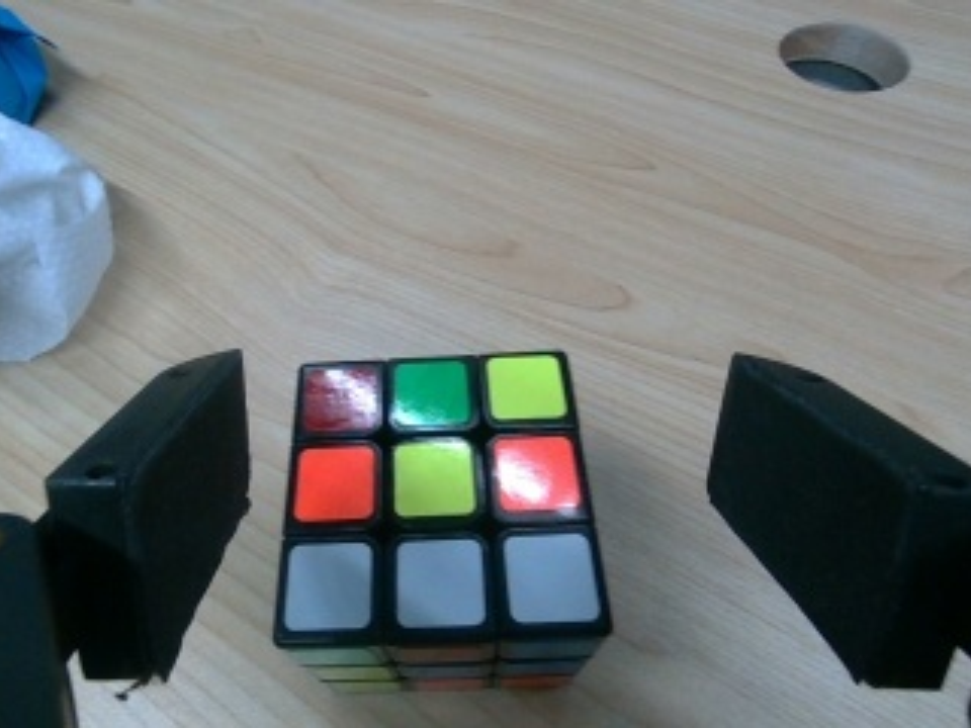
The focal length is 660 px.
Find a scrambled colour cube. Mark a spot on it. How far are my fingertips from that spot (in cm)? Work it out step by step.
Where the fingertips would meet: at (467, 401), depth ≈ 11.2 cm
Scrambled colour cube: at (441, 486), depth ≈ 11.8 cm
Ahead = object depth - fingertip depth = 11.8 - 11.2 = 0.6 cm
Right of the fingertips ≈ -0.4 cm
Down from the fingertips ≈ 1.6 cm
Distance = √(ahead² + right² + down²) = √(0.6² + (-0.4)² + 1.6²) = 1.8 cm
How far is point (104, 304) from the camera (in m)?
0.22
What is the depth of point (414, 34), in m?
0.30
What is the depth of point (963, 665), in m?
0.14
